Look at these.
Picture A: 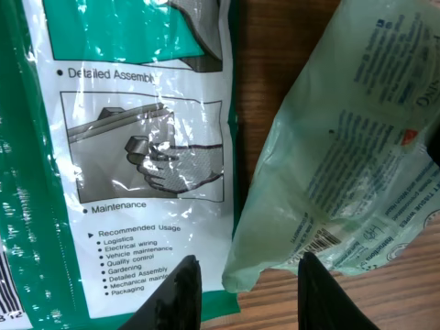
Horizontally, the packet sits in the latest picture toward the right.
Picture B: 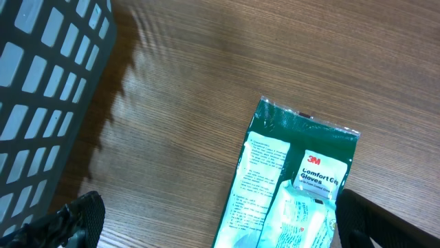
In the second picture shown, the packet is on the right.
